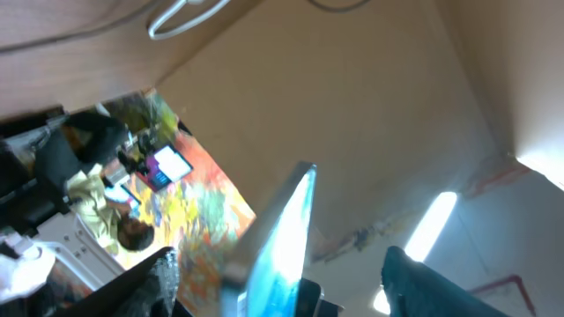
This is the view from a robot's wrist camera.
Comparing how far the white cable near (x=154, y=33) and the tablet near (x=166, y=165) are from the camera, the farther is the tablet.
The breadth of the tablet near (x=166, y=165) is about 30 cm.
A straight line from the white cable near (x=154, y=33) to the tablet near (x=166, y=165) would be 220 cm long.
